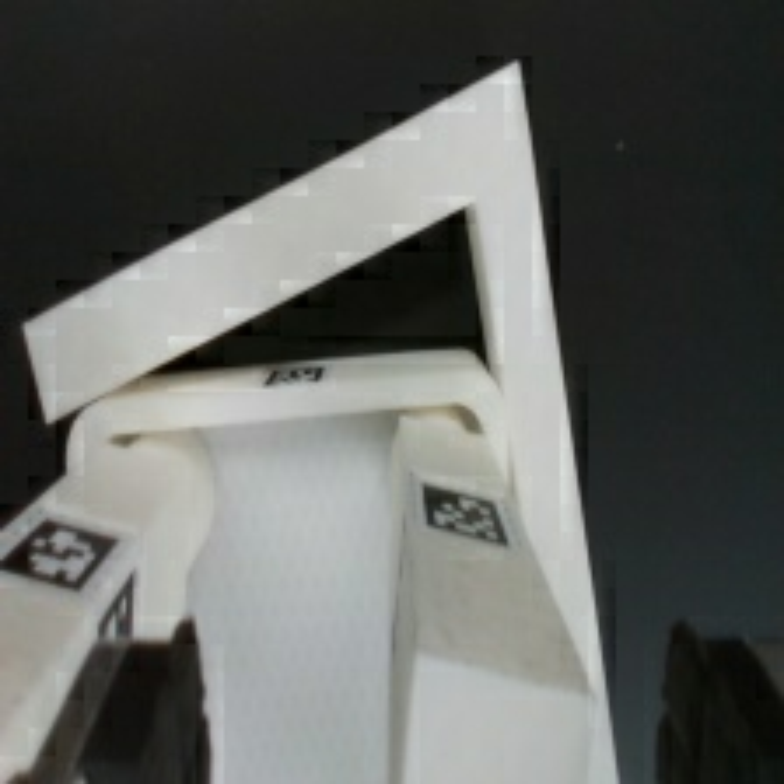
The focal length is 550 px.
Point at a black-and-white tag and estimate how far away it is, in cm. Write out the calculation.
Position in the image: (54, 554)
Endpoints: (17, 543), (98, 565)
Size in pixels = √((98 - 17)² + (565 - 543)²) = 84 px
Real size ≈ 2.2 cm
Depth = focal length · real size / size in pixels = 550 · 2.2 / 84 = 14.4 cm
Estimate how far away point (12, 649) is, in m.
0.120
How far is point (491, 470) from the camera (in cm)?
16.3
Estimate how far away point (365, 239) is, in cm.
18.3
